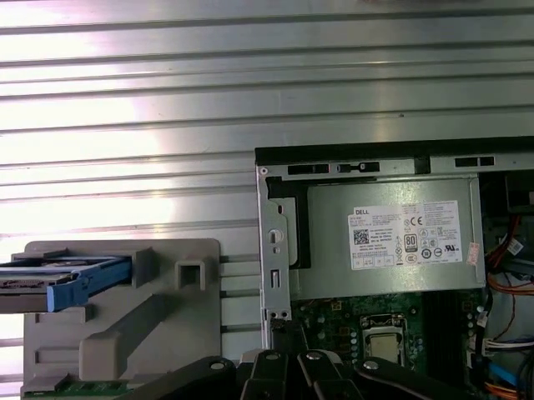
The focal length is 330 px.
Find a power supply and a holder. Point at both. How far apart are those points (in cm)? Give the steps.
Power supply: pixel (392, 242), depth: about 22.3 cm
Holder: pixel (126, 326), depth: about 26.3 cm
Offset in the image plane: about 21.1 cm
Depth offset = 26.3 - 22.3 = 4.0 cm
Straight-line distance = sqrt(offset in the image plane^2 + depth offset^2) = sqrt(21.1^2 + 4.0^2) = 21.5 cm
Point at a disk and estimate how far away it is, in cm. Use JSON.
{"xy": [58, 279], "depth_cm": 22.3}
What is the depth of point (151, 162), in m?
0.38
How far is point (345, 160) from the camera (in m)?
0.21
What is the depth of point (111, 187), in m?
0.38
